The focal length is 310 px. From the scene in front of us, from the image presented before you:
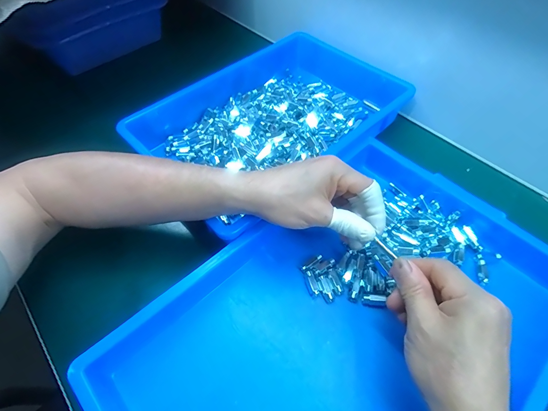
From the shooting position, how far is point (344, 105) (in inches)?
19.67

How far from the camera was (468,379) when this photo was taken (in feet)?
0.647

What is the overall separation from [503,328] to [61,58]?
28.57 inches

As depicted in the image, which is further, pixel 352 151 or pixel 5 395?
pixel 5 395

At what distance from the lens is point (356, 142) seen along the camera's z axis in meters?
0.406

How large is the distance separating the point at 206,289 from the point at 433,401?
22.1cm

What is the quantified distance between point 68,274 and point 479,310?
1.334ft

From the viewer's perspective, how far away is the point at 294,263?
0.354 m

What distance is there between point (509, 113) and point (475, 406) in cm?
50.5

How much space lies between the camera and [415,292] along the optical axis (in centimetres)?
24.8

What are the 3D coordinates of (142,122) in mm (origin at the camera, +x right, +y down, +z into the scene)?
(-184, -116, 428)

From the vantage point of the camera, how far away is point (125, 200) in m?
0.301

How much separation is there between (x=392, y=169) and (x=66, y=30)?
55.5 cm

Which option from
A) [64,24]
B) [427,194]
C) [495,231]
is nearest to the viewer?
[495,231]

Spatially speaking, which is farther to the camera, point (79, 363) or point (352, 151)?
point (352, 151)

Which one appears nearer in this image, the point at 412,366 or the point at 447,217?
the point at 412,366

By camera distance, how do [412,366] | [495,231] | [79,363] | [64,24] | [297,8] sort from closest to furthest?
[412,366]
[79,363]
[495,231]
[64,24]
[297,8]

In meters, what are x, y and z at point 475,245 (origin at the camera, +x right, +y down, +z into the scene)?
(0.235, 0.047, 0.357)

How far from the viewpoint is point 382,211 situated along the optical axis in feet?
0.946

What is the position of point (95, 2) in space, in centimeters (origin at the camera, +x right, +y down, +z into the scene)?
(-28.9, -33.0, 49.8)

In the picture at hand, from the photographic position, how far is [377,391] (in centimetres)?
28.1

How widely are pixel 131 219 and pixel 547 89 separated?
62.9cm

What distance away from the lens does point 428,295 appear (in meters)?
0.244
